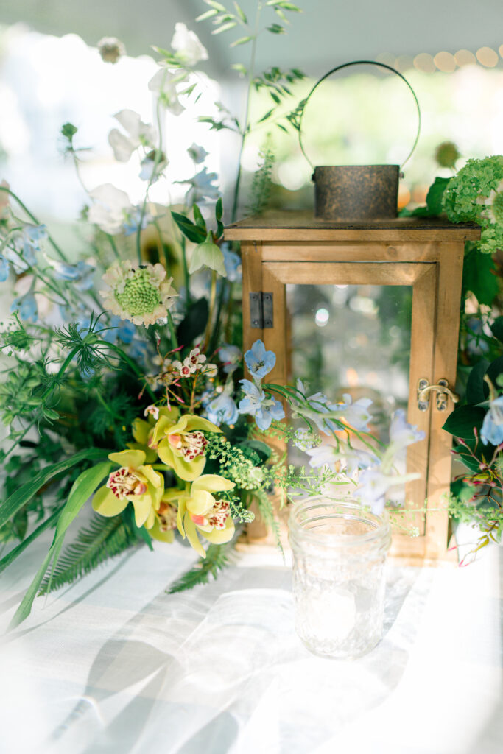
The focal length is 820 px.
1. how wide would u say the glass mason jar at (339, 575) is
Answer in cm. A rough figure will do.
6 centimetres.
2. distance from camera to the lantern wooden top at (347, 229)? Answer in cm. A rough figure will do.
61 centimetres.
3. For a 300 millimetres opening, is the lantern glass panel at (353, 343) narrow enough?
Yes.
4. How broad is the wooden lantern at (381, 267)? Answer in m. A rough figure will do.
0.19 metres.
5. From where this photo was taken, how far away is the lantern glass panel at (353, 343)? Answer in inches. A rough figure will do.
26 inches.
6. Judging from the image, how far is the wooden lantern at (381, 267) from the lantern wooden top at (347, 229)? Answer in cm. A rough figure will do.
4 centimetres.
